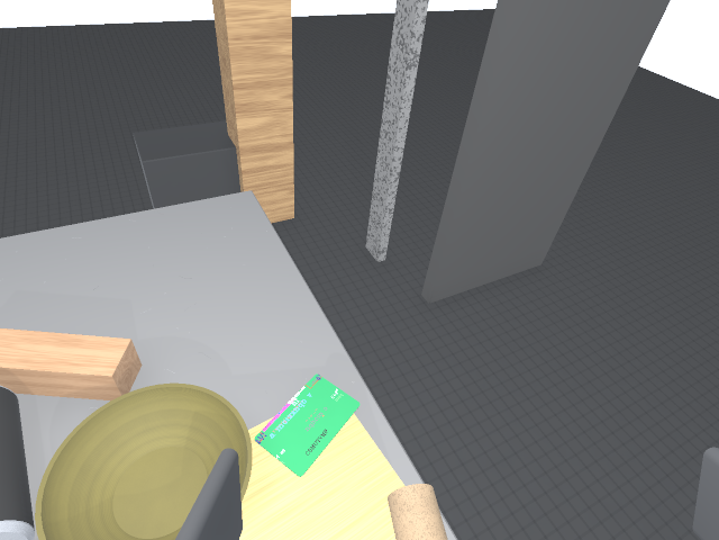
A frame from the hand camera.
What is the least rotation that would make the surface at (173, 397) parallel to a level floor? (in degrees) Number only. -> 59
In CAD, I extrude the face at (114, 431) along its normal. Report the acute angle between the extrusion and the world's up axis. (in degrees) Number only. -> 46
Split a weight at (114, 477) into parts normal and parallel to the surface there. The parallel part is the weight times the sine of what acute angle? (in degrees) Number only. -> 32
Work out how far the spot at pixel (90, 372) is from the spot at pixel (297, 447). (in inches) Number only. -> 7
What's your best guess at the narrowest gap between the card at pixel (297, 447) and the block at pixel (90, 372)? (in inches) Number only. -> 5
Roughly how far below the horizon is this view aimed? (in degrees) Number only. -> 43
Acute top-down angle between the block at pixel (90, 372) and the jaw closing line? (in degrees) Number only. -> 2
